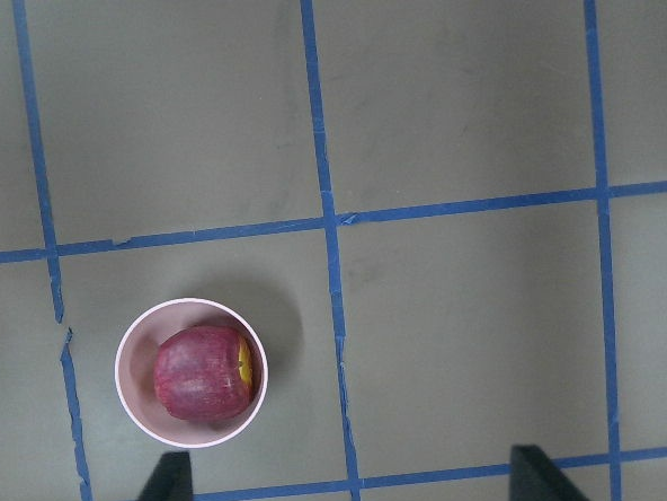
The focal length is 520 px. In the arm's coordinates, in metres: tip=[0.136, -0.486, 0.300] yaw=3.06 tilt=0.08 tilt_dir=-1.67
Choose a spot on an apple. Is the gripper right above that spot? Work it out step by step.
Apple: at (202, 369)
Going straight down, the gripper lands at: (325, 330)
Gap right in the picture ≈ -0.096 m
Gap up in the picture ≈ -0.020 m
Picture right, in the arm's axes = (cos(yaw), sin(yaw)) = (cos(3.06), sin(3.06)) = (-0.997, 0.082)
Picture up, in the arm's axes = (-sin(yaw), cos(yaw)) = (-0.082, -0.997)
Move = gap right × picture right + gap up × picture up = -0.096 × (-0.997, 0.082) + (-0.020) × (-0.082, -0.997) = (0.097, 0.012) m
Target = tip + move = (0.136, -0.486) + (0.097, 0.012) = (0.233, -0.474) m
Length of the move = √(0.097² + 0.012²) = 0.098 m
Lined up (within 0.02 m)? 0.098 ≥ 0.02, so no
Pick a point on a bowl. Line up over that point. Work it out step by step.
Bowl: at (177, 315)
Going straight down, the gripper lands at: (325, 330)
Gap right in the picture ≈ -0.126 m
Gap up in the picture ≈ 0.018 m
Picture right, in the arm's axes = (cos(yaw), sin(yaw)) = (cos(3.06), sin(3.06)) = (-0.997, 0.082)
Picture up, in the arm's axes = (-sin(yaw), cos(yaw)) = (-0.082, -0.997)
Move = gap right × picture right + gap up × picture up = -0.126 × (-0.997, 0.082) + 0.018 × (-0.082, -0.997) = (0.124, -0.028) m
Target = tip + move = (0.136, -0.486) + (0.124, -0.028) = (0.260, -0.514) m
Length of the move = √(0.124² + (-0.028)²) = 0.127 m
Lined up already (within 0.02 m)? 0.127 ≥ 0.02, so no
